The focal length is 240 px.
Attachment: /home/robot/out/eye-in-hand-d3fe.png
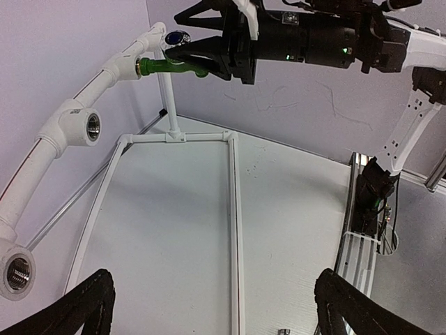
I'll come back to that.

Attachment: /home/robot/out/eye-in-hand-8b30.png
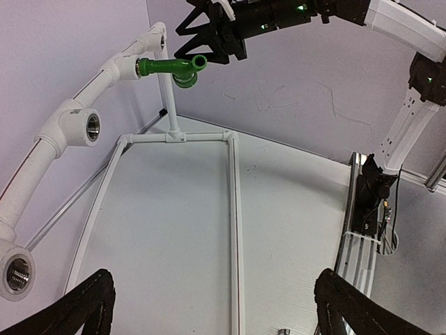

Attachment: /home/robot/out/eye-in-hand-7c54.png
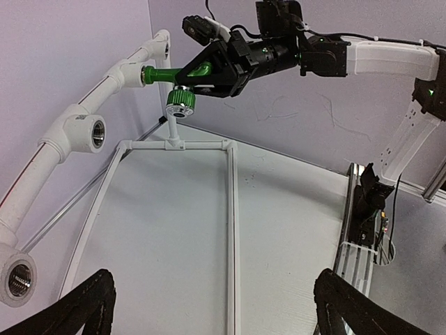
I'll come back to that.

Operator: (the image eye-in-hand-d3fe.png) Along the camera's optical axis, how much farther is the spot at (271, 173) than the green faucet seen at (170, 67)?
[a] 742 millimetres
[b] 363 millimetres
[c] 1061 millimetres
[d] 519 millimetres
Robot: b
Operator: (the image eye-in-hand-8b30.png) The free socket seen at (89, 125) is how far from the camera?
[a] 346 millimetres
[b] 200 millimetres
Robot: b
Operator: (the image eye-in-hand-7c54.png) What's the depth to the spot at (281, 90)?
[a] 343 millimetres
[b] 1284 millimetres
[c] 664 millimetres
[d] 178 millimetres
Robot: c
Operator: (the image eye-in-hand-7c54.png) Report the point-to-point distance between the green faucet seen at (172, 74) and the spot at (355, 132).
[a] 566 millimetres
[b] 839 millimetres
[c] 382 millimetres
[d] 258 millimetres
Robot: a
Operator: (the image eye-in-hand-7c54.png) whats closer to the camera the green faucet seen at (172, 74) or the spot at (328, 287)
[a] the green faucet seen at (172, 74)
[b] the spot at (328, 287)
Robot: b
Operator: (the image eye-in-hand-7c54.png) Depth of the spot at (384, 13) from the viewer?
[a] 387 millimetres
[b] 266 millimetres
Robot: a
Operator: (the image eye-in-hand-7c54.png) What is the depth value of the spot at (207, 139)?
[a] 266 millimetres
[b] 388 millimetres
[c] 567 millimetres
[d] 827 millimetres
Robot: d
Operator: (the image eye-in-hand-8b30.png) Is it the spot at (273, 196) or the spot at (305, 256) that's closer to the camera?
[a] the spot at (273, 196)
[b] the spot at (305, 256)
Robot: b
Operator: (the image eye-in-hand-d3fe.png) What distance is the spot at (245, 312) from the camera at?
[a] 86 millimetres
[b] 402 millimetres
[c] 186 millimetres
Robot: b
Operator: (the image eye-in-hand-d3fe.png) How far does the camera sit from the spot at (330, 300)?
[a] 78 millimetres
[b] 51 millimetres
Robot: a
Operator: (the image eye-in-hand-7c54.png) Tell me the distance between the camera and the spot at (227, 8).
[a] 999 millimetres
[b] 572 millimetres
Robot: b
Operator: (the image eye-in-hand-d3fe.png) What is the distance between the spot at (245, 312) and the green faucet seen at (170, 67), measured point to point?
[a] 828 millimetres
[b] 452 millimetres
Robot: b
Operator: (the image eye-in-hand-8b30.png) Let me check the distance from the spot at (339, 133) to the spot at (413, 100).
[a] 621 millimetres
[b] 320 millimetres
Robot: b
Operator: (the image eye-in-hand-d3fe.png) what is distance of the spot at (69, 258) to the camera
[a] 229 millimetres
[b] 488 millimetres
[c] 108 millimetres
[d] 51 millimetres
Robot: b
